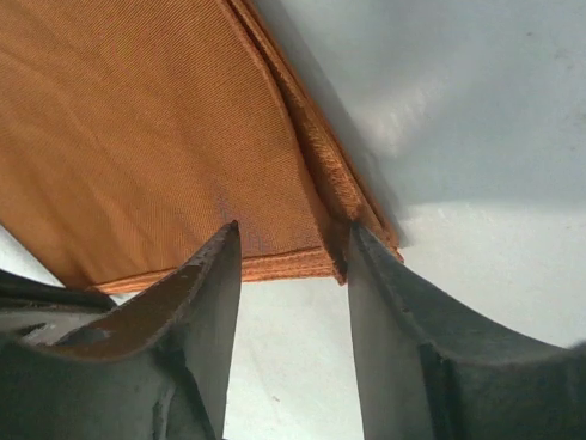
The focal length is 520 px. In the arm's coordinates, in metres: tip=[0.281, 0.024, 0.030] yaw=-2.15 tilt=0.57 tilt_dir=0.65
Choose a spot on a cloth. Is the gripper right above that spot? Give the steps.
Cloth: pixel (35, 13)
Where the gripper would land: (323, 196)
Gap right in the picture ~ -0.117 m
Gap up in the picture ~ 0.035 m
Picture right, in the arm's axes = (cos(yaw), sin(yaw)) = (cos(-2.15), sin(-2.15)) = (-0.547, -0.837)
Picture up, in the arm's axes = (-sin(yaw), cos(yaw)) = (0.837, -0.547)
Move = gap right * picture right + gap up * picture up = -0.117 * (-0.547, -0.837) + 0.035 * (0.837, -0.547) = (0.093, 0.079) m
New position = tip + move = (0.281, 0.024) + (0.093, 0.079) = (0.374, 0.103) m
Distance to move = sqrt(0.093**2 + 0.079**2) = 0.122 m
Lined up (within 0.02 m)? 0.122 >= 0.02, so no
